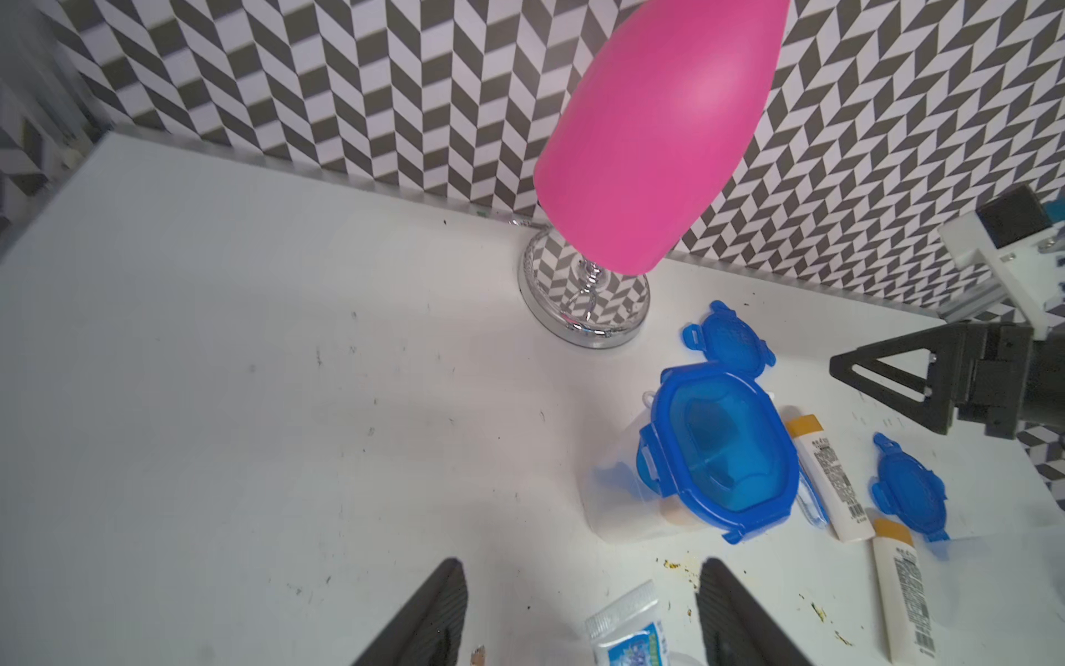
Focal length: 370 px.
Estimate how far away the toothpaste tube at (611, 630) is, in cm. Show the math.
True span ≈ 5.8 cm
Edge pixels: (585, 635), (660, 622)
Span in the image = sqrt((660 - 585)^2 + (635 - 622)^2) = 76 px
Distance from the camera = focal length * true span / span in the image = 370 * 5.8 / 76 = 28.2 cm
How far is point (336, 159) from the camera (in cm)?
37.6
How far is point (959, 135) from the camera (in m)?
0.414
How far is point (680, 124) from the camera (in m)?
0.146
